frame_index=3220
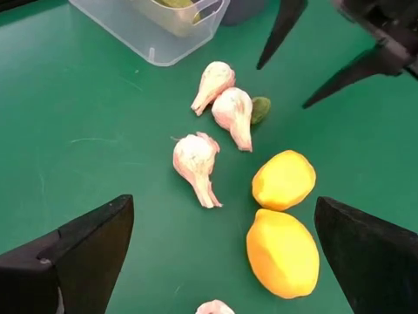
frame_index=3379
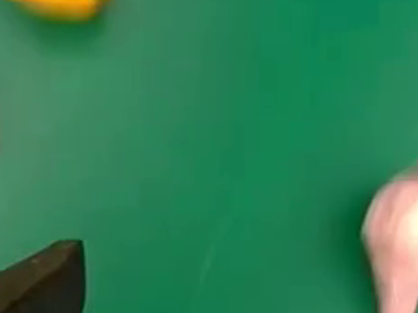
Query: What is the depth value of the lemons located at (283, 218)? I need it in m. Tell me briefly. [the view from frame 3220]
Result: Its depth is about 0.238 m.
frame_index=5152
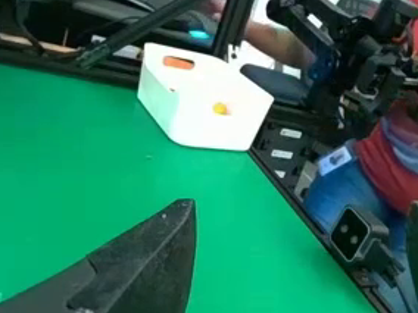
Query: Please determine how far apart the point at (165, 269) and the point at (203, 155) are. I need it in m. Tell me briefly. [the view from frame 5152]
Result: It's about 0.546 m.
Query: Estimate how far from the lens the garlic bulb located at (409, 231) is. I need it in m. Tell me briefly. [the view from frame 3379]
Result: Roughly 0.235 m from the viewpoint.
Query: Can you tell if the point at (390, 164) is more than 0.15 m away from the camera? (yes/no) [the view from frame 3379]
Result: yes
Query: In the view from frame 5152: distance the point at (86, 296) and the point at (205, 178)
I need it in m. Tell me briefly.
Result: roughly 0.503 m
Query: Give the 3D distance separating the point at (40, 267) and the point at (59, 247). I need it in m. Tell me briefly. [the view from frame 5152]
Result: It comes to 0.028 m.
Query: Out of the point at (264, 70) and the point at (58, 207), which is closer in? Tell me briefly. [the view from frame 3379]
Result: The point at (58, 207), by the look of it.
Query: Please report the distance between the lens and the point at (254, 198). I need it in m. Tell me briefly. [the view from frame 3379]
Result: Maybe 0.258 m.
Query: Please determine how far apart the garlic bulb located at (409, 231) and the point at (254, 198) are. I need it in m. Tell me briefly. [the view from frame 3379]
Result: Estimated: 0.064 m.
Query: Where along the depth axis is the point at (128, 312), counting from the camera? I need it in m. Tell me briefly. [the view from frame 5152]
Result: I'd say 0.070 m.
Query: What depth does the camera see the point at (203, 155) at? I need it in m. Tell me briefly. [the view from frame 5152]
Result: Maybe 0.630 m.
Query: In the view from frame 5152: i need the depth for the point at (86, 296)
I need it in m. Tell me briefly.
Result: 0.065 m, roughly.
